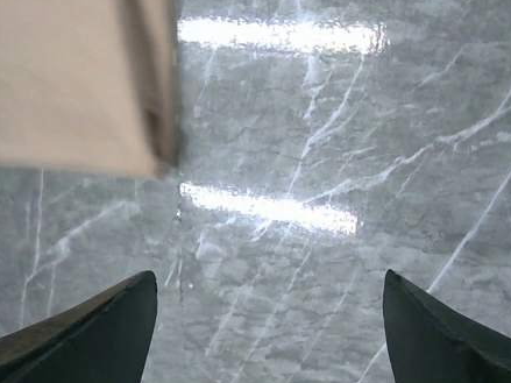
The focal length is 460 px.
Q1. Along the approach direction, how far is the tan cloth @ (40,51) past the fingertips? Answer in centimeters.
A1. 22.0 centimeters

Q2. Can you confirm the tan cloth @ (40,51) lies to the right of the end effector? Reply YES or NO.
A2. NO

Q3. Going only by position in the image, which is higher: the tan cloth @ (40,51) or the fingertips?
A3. the tan cloth @ (40,51)

